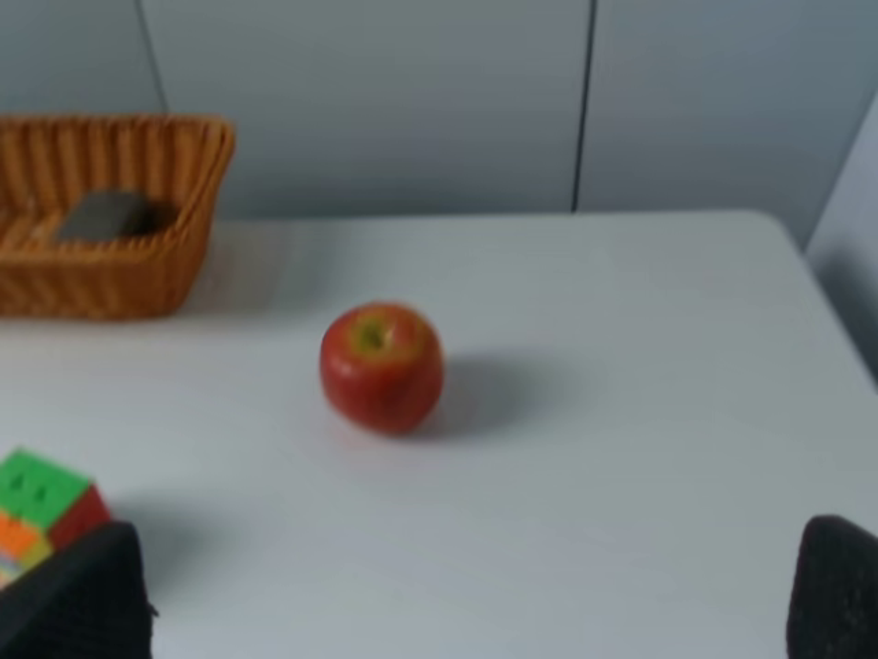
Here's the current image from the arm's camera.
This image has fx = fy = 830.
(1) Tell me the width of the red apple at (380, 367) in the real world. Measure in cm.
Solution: 7 cm
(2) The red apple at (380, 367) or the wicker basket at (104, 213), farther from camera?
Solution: the wicker basket
